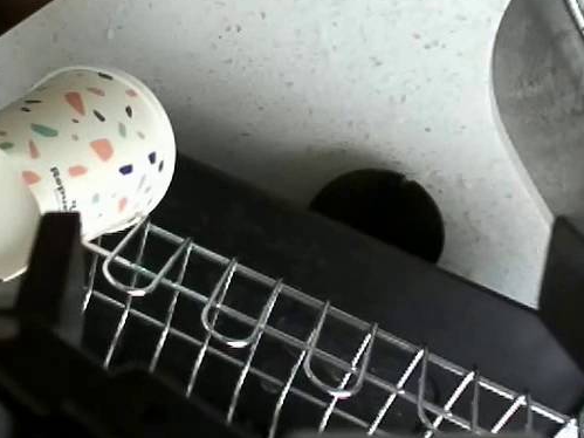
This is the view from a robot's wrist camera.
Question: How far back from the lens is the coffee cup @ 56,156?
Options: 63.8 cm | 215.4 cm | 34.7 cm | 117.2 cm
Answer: 34.7 cm

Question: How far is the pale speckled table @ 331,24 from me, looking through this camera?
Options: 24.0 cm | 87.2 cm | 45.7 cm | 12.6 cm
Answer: 45.7 cm

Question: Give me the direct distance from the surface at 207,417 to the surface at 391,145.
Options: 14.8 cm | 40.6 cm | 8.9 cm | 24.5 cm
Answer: 40.6 cm

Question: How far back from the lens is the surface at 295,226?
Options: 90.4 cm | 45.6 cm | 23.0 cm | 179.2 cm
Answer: 45.6 cm

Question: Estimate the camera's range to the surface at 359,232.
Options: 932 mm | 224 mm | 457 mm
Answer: 457 mm

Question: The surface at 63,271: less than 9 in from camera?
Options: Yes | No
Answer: Yes

